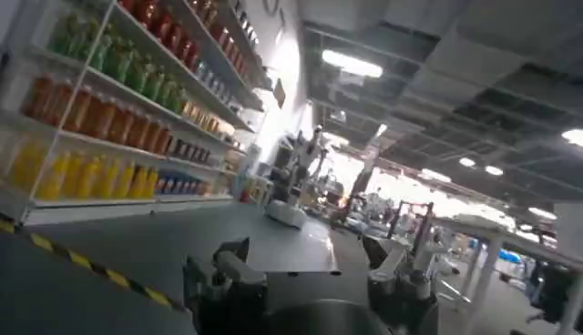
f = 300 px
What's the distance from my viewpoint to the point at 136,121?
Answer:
Somewhere near 1.851 m.
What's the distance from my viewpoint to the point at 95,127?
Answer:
Somewhere near 1.594 m.
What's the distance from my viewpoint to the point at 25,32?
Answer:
Somewhere near 1.319 m.
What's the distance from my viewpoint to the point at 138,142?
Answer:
Somewhere near 1.908 m.
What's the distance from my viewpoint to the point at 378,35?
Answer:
Somewhere near 4.997 m.
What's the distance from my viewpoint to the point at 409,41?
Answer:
Somewhere near 4.824 m.
